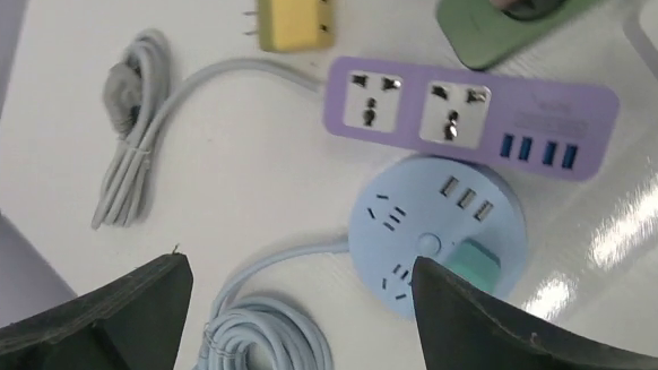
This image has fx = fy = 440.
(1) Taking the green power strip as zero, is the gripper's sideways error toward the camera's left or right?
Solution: Left.
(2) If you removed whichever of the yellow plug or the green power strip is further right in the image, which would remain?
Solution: The yellow plug.
